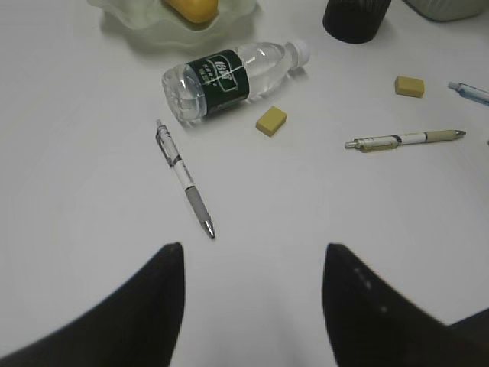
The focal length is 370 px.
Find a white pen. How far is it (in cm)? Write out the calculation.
Location: (405, 138)
Endpoints: (344, 147), (465, 134)
Span in the image = sqrt((465 - 344)^2 + (147 - 134)^2) = 122 px
Real span: about 14.4 cm
Distance from the camera = focal length * real span / span in the image = 370 * 14.4 / 122 = 43.7 cm
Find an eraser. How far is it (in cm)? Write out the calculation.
Location: (271, 121)
Endpoints: (261, 131), (281, 111)
Span in the image = sqrt((281 - 261)^2 + (131 - 111)^2) = 28 px
Real span: about 3.4 cm
Distance from the camera = focal length * real span / span in the image = 370 * 3.4 / 28 = 44.9 cm
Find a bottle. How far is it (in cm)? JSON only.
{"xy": [229, 76], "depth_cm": 39.5}
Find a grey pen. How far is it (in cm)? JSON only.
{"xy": [186, 177], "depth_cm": 37.2}
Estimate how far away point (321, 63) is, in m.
0.492
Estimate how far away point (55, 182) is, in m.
0.367
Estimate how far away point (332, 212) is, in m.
0.374
